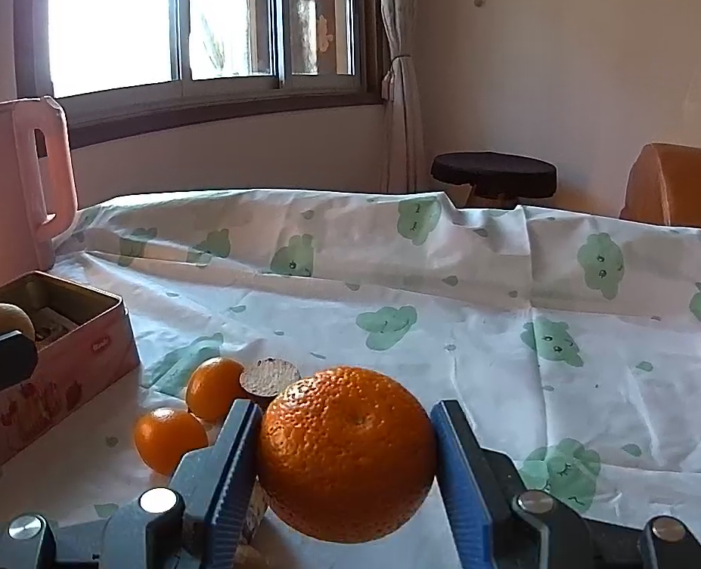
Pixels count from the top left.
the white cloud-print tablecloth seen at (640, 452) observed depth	8.1 inches
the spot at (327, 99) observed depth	78.0 inches
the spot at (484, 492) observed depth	3.1 inches
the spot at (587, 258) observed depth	14.6 inches
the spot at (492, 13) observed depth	82.8 inches
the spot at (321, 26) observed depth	78.1 inches
